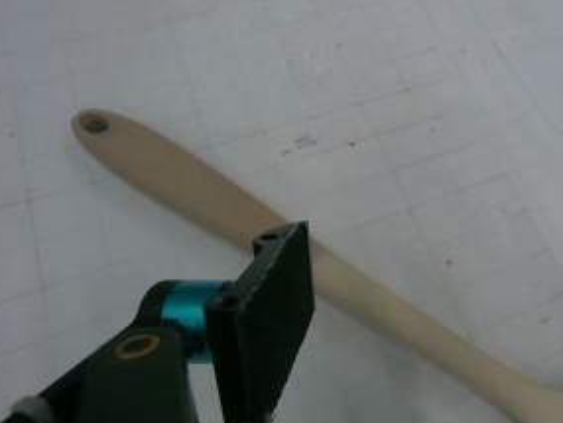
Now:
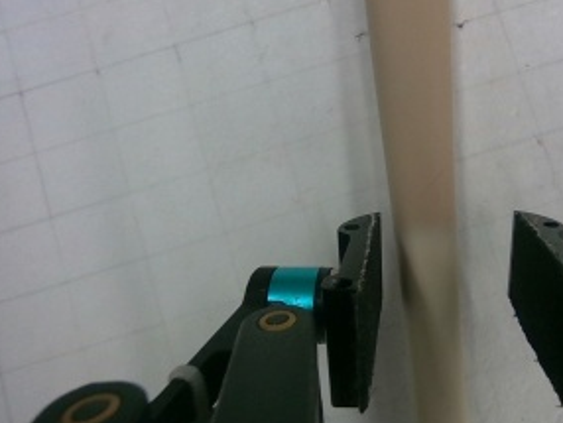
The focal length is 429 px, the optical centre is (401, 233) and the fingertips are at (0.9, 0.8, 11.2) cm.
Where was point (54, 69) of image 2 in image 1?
[58, 183]
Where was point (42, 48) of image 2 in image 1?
[51, 169]
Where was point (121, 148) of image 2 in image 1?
[106, 234]
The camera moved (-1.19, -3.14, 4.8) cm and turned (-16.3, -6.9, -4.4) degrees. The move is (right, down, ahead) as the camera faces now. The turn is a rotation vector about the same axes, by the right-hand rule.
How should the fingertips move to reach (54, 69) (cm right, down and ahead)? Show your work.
Same point in image 1: (58, 183)
Lens distortion: small
Corrected for the turn = (58, 183) rotated by (16.3, 6.9, 4.4) degrees = (121, 36)
Disparity in x = 121 - 54 = 67 px
Pixels from centre = 121 - 401 = -280 px
Depth = (focal length * move right - pixels from centre * move ahead) / disparity = (429 * (-1.19) - (-280) * 4.8) / 67 = (-510.51 - (-1344)) / 67 = 833.49 / 67 = 12.4 cm
Right of the camera ~ -10.2 cm
Down from the camera ~ -4.8 cm
From the fingertips = (right, down, depth) - fingertips = (-10.2, -4.8, 12.4) - (0.9, 0.8, 11.2) = (-11.1, -5.6, 1.2) cm
Would the fingertips close on that exact spot? no
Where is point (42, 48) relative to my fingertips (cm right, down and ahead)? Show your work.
Same point in image 1: (51, 169)
Lens distortion: small
Corrected for the turn = (51, 169) rotated by (16.3, 6.9, 4.4) degrees = (113, 21)
Disparity in x = 113 - 42 = 71 px
Pixels from centre = 113 - 401 = -288 px
Depth = (focal length * move right - pixels from centre * move ahead) / disparity = (429 * (-1.19) - (-288) * 4.8) / 71 = (-510.51 - (-1382.4)) / 71 = 871.89 / 71 = 12.3 cm
Right of the camera = (x - centre x) * depth / focal length = (42 - 401) * 12.3 / 429 = -10.3 cm
Down from the camera = (y - centre y) * depth / focal length = (48 - 233) * 12.3 / 429 = -5.3 cm
From the fingertips = (right, down, depth) - fingertips = (-10.3, -5.3, 12.3) - (0.9, 0.8, 11.2) = (-11.2, -6.1, 1.1) cm
Would the fingertips close on that exact spot? no
